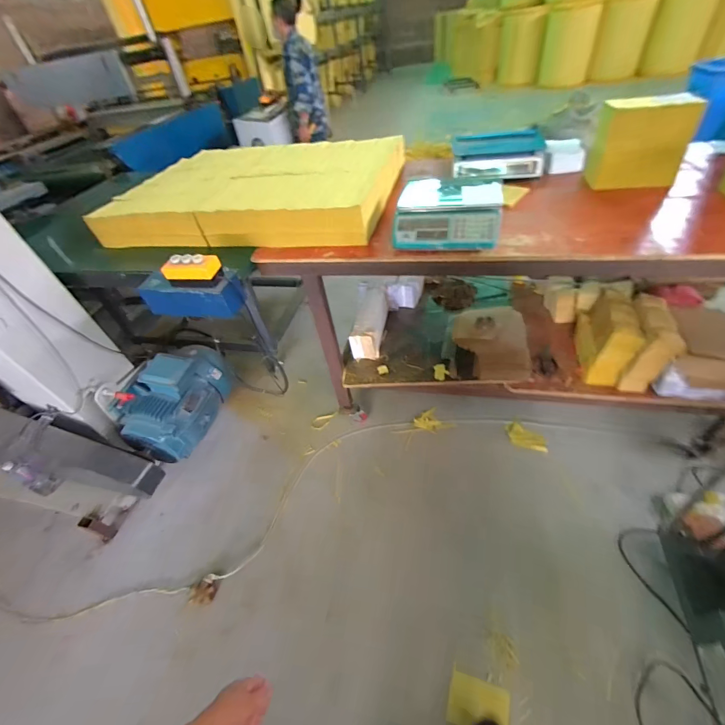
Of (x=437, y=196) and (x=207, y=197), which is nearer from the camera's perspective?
(x=437, y=196)

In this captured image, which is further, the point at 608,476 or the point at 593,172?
the point at 608,476

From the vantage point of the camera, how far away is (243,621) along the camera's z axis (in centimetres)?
117.6

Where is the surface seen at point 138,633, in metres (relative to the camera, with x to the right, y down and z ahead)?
(-0.809, 0.979, 1.265)

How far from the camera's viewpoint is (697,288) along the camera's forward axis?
1.19 metres

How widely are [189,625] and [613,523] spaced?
149.6 centimetres

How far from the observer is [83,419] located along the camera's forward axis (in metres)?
1.30

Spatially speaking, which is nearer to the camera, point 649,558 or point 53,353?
point 649,558

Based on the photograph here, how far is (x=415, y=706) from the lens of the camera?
1064 millimetres

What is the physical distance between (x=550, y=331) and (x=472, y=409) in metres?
0.47

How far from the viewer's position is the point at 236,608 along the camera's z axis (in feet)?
3.94

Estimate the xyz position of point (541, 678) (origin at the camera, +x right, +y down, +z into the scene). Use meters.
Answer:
(0.517, 0.915, 1.011)

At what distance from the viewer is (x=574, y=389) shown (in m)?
1.23

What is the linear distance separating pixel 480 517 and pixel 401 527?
0.30 meters

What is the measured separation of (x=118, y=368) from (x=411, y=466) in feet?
4.21

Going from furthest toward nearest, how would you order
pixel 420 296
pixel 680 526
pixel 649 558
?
pixel 420 296 → pixel 649 558 → pixel 680 526

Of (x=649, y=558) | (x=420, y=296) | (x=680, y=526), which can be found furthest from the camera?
(x=420, y=296)

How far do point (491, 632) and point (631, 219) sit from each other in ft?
4.45

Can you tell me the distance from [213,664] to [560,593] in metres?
1.13

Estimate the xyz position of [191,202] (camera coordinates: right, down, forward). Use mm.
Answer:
(-609, -567, 1243)

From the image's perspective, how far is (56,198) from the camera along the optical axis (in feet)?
6.73

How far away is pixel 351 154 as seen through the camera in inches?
54.40

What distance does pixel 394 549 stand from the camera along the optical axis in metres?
1.30
